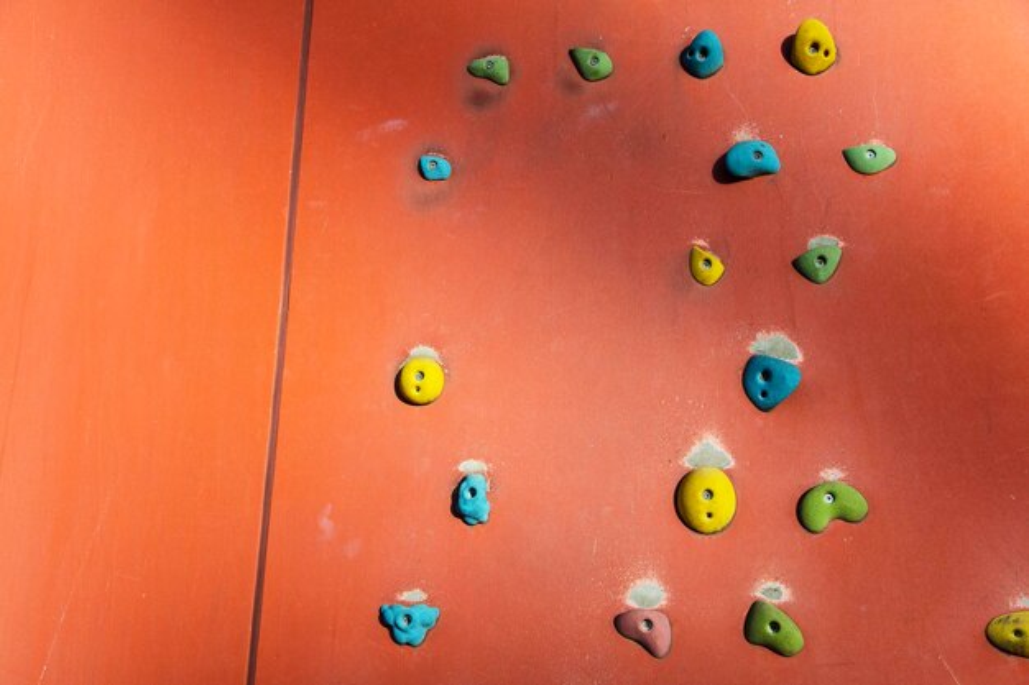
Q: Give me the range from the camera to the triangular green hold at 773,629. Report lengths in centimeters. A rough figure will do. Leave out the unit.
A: 227
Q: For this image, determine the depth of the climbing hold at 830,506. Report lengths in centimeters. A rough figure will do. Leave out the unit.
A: 229
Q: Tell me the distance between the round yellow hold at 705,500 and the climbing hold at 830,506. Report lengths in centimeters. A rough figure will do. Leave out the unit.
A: 24
